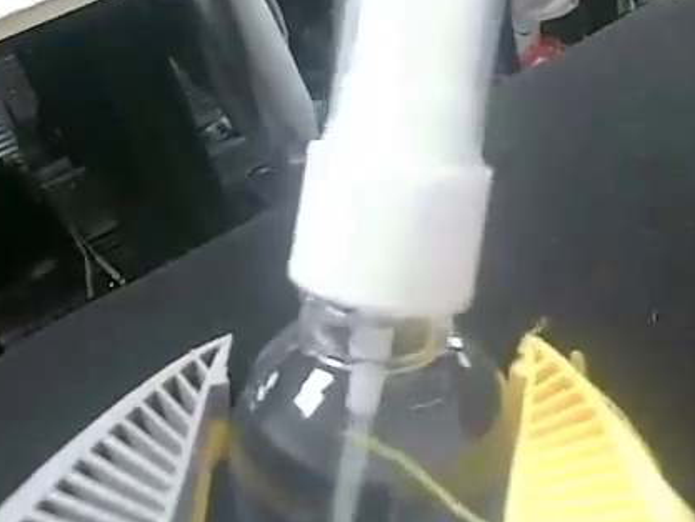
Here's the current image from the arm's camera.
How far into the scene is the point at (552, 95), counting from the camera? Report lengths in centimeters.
41.7

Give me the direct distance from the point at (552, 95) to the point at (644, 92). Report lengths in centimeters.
4.9

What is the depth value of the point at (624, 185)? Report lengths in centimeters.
31.9

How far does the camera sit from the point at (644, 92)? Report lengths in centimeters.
38.6

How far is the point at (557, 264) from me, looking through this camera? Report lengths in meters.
0.287

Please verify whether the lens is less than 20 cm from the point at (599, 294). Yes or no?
No.

